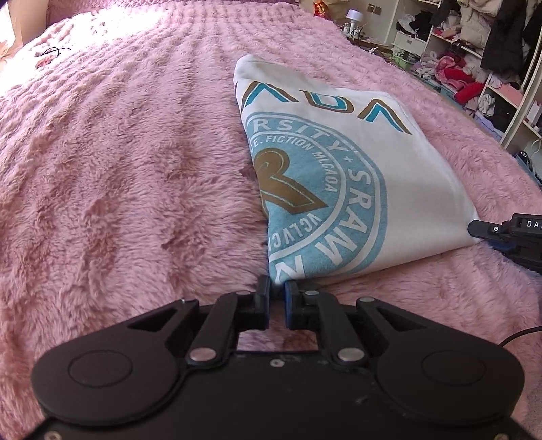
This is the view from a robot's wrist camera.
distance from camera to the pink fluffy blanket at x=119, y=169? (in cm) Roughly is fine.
About 20 centimeters.
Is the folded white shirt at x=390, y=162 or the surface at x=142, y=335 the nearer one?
The surface at x=142, y=335 is closest.
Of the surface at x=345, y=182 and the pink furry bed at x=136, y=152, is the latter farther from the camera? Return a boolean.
true
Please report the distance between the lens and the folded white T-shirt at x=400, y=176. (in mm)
Approximately 205 millimeters.
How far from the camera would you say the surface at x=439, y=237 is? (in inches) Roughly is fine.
Looks like 7 inches.
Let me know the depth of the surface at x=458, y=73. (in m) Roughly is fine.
The depth is 1.45 meters.
